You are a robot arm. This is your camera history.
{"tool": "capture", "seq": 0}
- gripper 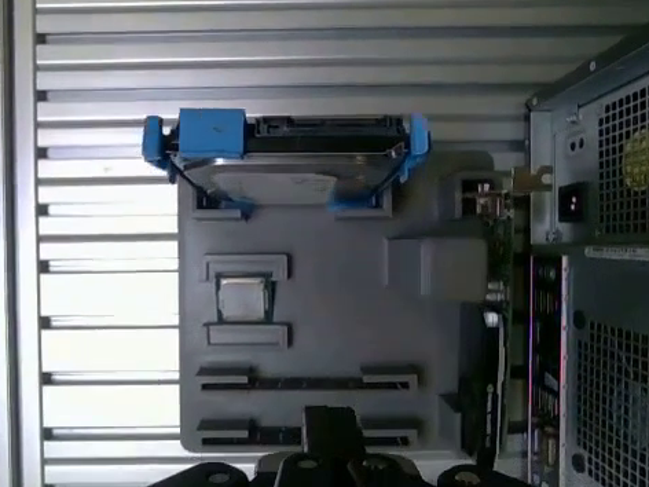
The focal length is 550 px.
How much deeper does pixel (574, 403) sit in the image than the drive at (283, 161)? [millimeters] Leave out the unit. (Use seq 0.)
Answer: 94
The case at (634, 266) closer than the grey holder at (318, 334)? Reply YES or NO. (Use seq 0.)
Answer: YES
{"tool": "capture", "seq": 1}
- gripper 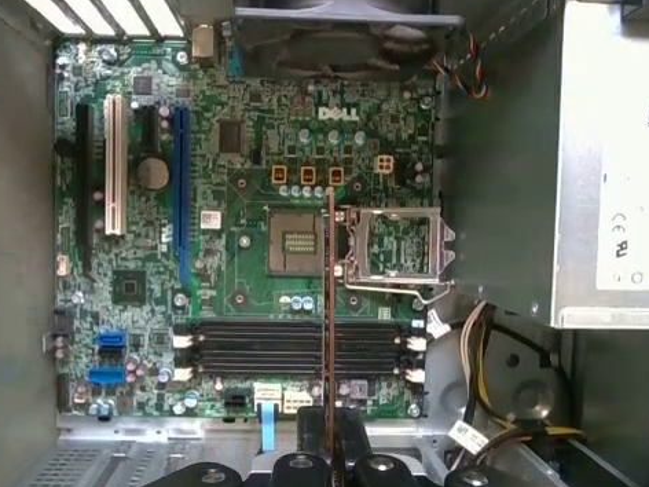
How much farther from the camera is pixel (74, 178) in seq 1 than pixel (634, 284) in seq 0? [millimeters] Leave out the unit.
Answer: 74
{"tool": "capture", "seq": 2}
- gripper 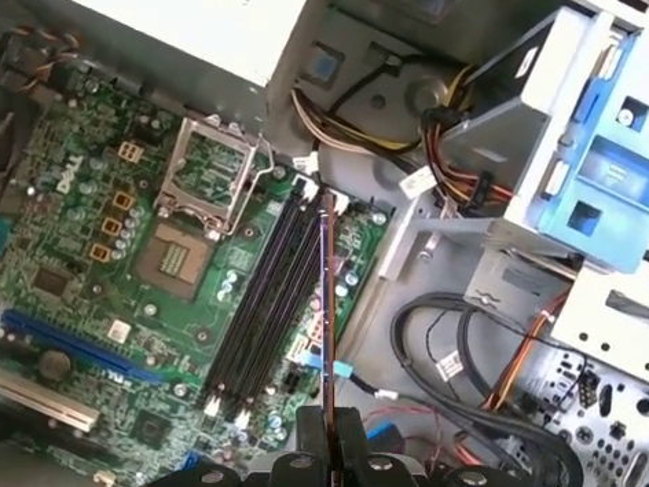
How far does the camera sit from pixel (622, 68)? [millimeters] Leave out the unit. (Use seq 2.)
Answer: 212
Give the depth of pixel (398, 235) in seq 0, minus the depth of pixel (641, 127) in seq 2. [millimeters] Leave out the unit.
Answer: 161
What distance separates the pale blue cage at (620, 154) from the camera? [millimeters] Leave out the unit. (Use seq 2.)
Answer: 217
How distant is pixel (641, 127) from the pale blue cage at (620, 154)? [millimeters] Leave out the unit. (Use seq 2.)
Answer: 12
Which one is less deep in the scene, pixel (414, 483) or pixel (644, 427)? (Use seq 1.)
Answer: pixel (414, 483)
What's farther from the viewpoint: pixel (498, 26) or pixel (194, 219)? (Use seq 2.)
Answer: pixel (194, 219)
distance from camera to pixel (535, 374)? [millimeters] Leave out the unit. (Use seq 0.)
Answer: 367
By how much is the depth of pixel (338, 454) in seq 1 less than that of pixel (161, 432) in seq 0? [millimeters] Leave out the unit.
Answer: 233
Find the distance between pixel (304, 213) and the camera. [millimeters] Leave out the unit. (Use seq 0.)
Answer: 369
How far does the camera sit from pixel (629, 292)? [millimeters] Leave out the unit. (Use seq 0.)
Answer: 271
